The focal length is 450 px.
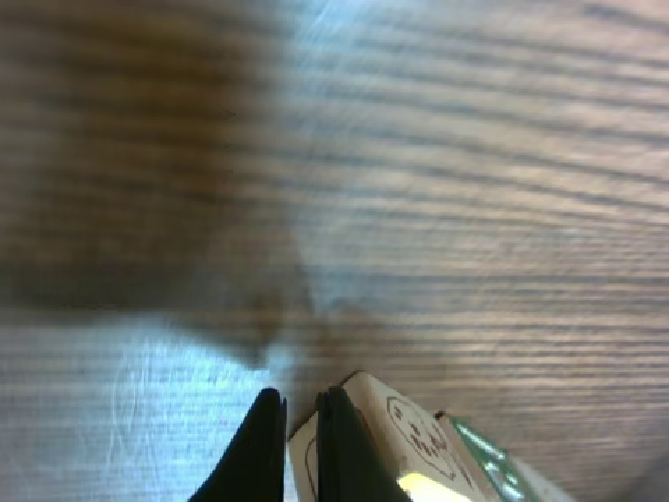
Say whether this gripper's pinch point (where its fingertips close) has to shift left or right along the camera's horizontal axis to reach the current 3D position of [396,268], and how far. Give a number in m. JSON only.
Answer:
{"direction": "right", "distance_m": 0.023}

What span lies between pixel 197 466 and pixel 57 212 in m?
0.072

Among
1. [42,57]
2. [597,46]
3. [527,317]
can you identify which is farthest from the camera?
[527,317]

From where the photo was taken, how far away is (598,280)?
120 millimetres

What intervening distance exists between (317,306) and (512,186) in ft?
0.164

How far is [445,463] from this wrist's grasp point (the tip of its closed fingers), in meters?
0.036

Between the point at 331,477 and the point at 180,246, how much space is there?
0.166 feet

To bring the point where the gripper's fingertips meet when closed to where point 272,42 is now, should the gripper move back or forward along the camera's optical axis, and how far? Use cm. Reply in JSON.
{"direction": "back", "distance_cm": 1.7}

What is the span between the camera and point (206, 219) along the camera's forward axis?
87mm

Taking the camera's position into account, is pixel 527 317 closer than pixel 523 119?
No

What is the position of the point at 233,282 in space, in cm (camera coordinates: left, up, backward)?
(2.1, -0.7, -9.4)

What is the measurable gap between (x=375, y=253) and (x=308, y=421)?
0.047m

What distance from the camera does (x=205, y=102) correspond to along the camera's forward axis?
0.079 meters

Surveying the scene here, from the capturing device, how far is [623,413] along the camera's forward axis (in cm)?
14.5

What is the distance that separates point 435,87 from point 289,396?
0.077 m

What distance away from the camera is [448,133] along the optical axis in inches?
3.67

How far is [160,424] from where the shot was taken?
104mm

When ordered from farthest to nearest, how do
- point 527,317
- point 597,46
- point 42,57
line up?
point 527,317, point 597,46, point 42,57

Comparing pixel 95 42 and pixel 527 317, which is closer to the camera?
pixel 95 42

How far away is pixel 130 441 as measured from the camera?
104mm

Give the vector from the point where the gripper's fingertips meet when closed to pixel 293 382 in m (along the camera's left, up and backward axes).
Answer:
(0.001, 0.002, -0.014)

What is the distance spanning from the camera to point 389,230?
99 millimetres

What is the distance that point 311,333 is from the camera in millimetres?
104

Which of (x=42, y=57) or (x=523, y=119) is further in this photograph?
(x=523, y=119)

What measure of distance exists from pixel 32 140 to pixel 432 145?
0.245 ft

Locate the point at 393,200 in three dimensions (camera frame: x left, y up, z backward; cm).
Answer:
(-1.2, 1.1, -9.6)

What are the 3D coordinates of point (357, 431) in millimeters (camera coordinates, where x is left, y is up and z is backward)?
(-4, -29, -74)
